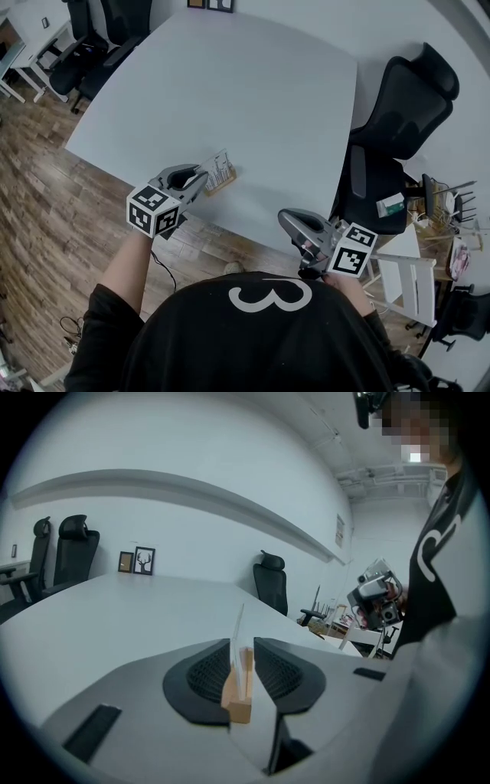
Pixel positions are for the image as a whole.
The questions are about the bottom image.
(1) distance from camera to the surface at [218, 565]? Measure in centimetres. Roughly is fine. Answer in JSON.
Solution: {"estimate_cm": 93}
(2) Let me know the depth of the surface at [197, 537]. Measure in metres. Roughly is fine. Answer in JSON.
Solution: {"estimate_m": 0.81}
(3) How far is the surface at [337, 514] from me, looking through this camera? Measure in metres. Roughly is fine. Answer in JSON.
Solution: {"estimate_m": 1.43}
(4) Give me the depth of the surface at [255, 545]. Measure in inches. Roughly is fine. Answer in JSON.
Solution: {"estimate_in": 41}
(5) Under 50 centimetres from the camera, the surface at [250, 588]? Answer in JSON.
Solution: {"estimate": false}
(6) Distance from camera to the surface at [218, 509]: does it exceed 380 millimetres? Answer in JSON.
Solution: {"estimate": true}
